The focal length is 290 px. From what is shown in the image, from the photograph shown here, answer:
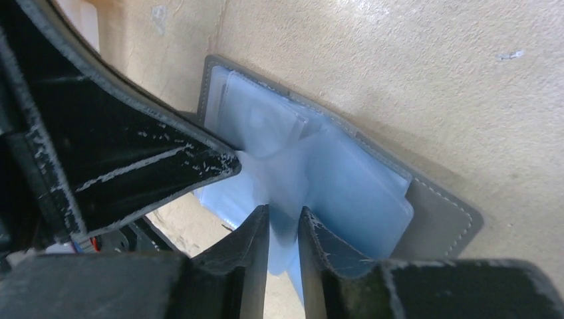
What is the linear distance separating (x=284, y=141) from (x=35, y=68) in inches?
3.85

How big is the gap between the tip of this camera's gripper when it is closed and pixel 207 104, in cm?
8.3

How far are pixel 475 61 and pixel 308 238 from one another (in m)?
0.088

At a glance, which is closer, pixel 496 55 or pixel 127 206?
pixel 496 55

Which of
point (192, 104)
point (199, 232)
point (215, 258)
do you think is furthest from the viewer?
point (199, 232)

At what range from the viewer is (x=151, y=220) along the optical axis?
273 millimetres

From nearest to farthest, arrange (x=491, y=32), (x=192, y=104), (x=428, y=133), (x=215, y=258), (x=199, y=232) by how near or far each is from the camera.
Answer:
1. (x=215, y=258)
2. (x=491, y=32)
3. (x=428, y=133)
4. (x=192, y=104)
5. (x=199, y=232)

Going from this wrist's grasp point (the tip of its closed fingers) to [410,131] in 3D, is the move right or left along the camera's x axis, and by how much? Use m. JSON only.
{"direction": "right", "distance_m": 0.055}

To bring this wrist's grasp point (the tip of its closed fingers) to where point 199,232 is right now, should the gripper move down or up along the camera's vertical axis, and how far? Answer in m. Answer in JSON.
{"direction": "down", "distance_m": 0.030}

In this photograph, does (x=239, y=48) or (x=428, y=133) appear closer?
(x=428, y=133)

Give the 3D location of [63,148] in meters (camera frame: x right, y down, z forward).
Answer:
(-0.082, -0.005, 0.104)

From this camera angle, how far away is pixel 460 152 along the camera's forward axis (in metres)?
0.115

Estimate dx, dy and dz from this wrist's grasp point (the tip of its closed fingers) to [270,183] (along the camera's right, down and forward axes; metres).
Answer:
(-0.007, -0.015, 0.011)

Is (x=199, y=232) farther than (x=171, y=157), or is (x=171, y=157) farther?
(x=199, y=232)

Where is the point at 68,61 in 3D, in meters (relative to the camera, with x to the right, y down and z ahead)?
(-0.071, -0.033, 0.093)

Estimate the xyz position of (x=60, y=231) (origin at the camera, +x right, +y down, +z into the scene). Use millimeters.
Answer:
(-86, 26, 108)

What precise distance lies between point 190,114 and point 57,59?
0.101 m

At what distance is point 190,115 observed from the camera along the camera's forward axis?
19.2cm

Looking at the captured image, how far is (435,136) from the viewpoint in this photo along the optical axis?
0.118m

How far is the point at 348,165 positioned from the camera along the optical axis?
0.424 feet

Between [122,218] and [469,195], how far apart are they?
0.147 m

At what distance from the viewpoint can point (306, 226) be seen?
11.8 cm

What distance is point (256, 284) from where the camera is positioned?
0.329ft

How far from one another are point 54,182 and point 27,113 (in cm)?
2.5

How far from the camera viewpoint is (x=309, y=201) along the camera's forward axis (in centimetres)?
14.8

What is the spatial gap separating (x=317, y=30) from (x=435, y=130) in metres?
0.068

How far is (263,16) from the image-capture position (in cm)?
14.3
